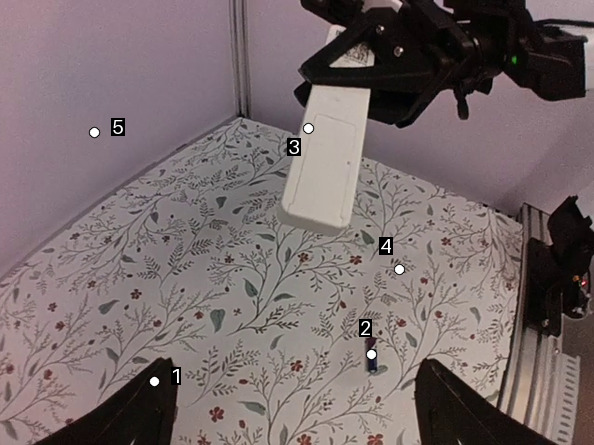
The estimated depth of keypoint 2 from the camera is 34.1 centimeters.
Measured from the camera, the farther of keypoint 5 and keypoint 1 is keypoint 5.
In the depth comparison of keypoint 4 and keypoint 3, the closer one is keypoint 3.
